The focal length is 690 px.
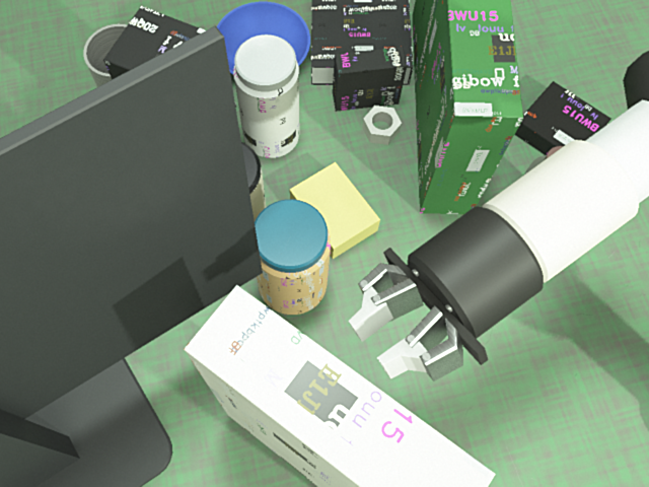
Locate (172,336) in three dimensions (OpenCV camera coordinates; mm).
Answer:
(-161, 98, 721)

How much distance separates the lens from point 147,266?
47.0 cm

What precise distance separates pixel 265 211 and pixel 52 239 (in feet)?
0.89

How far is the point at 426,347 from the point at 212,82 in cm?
20.5

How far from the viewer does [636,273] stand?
0.76m

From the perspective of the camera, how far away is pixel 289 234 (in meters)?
0.62

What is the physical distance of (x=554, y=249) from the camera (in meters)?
0.42

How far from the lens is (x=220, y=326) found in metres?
0.44

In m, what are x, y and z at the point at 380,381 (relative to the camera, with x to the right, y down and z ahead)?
(0.057, 0.142, 0.709)

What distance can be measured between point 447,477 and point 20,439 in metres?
0.33

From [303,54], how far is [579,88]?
33.9 centimetres

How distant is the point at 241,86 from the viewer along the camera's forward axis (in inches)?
27.19

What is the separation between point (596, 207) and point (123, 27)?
1.779ft

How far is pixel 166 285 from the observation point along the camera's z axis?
516mm

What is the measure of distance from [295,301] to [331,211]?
0.383ft

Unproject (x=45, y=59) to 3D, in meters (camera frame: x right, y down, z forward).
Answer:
(-0.353, -0.233, 0.852)

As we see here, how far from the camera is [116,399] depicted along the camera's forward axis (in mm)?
684

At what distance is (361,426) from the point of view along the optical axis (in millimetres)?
418
